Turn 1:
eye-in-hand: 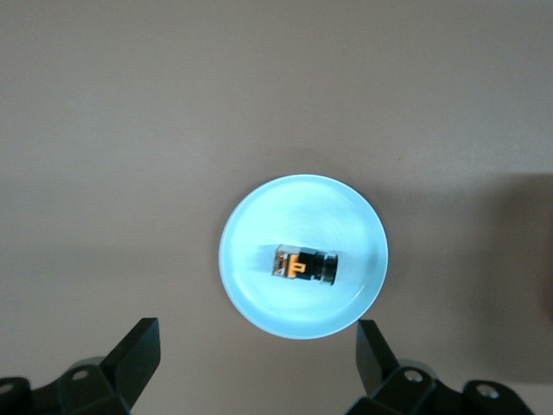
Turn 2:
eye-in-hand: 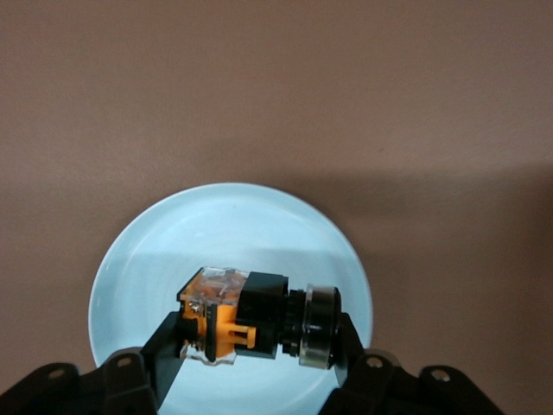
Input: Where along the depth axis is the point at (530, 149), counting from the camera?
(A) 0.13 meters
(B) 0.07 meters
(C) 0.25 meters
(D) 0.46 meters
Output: C
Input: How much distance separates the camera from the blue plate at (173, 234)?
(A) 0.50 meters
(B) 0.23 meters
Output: B
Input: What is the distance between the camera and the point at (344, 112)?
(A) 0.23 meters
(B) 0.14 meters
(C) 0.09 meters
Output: A
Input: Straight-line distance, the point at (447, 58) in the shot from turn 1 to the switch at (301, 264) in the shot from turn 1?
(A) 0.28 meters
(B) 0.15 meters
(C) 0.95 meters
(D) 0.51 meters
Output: A
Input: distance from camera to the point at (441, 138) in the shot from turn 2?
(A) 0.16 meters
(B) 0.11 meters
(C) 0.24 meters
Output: C
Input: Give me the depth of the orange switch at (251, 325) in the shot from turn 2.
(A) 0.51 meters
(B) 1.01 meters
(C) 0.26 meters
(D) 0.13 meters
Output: D
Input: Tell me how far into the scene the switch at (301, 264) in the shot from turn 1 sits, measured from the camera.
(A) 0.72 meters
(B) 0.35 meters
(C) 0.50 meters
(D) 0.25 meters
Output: B
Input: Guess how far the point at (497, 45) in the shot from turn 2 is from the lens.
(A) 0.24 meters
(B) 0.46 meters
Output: A
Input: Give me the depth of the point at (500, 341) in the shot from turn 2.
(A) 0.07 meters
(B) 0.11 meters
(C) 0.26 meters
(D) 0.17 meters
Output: C
